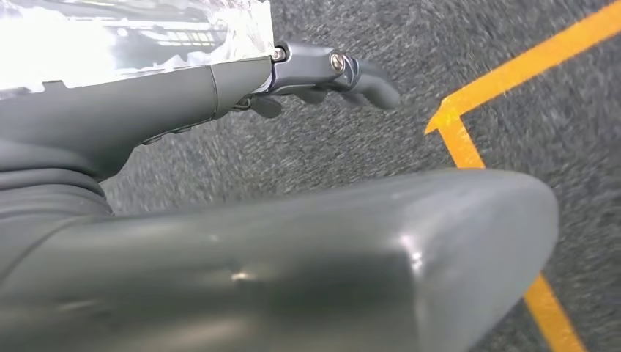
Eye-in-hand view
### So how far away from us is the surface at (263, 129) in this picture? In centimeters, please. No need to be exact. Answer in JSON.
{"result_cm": 60}

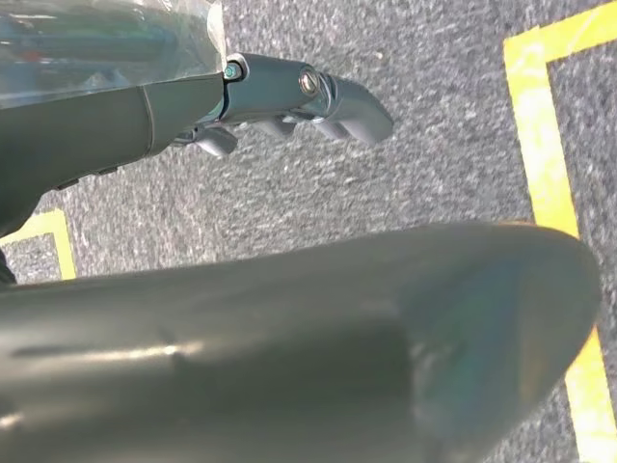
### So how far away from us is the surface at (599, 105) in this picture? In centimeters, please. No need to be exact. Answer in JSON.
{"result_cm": 43}

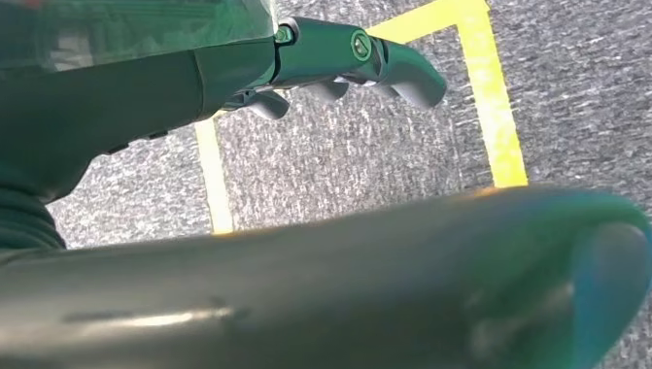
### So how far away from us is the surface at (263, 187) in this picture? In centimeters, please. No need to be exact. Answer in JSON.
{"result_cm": 60}

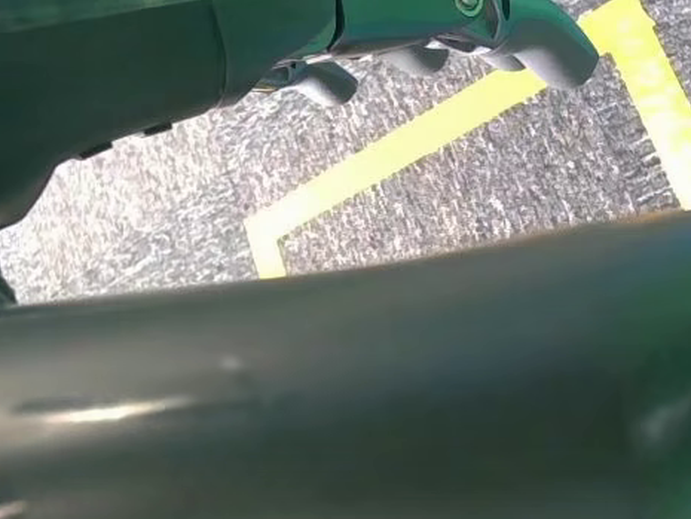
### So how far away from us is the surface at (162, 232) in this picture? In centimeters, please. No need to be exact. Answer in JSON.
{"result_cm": 76}

